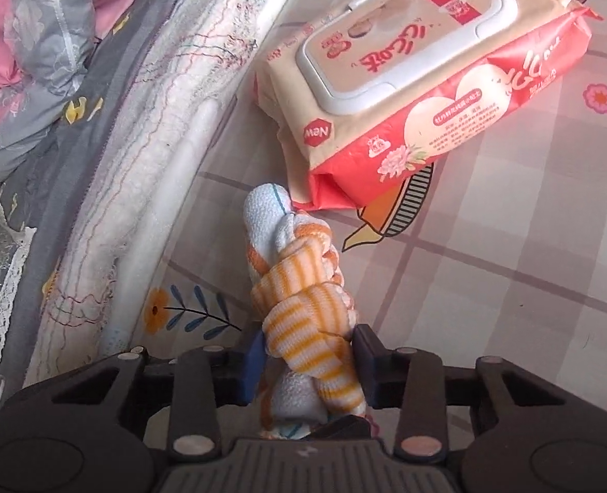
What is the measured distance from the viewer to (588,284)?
0.142m

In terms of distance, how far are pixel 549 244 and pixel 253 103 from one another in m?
0.235

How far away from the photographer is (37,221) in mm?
451

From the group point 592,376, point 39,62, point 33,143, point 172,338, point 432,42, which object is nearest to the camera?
point 592,376

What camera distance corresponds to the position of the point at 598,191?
14.8 centimetres

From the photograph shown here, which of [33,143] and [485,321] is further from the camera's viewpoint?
[33,143]

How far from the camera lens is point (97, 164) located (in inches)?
14.71

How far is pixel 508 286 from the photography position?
165 mm

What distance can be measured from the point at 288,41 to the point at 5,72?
3.556 feet

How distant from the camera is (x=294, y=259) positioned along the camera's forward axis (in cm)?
14.1

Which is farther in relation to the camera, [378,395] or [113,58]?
[113,58]

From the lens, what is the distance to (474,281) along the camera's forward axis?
0.575 ft

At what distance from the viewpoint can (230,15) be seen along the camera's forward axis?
0.295 metres

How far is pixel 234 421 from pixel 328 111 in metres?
0.185

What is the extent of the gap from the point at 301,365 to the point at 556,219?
138mm

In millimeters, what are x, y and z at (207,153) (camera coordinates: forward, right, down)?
(305, -79, -77)

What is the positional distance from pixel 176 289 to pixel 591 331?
0.881 feet

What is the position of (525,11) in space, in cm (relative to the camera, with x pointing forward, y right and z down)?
(14.1, 10.9, -11.6)

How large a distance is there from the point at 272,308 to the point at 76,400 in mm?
76

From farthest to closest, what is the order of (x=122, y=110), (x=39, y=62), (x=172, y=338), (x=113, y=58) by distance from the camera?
(x=39, y=62) > (x=113, y=58) > (x=122, y=110) > (x=172, y=338)

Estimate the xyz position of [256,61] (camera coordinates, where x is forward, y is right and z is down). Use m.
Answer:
(0.305, -0.040, -0.159)

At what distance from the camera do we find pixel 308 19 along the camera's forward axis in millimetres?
286

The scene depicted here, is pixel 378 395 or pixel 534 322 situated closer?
pixel 378 395
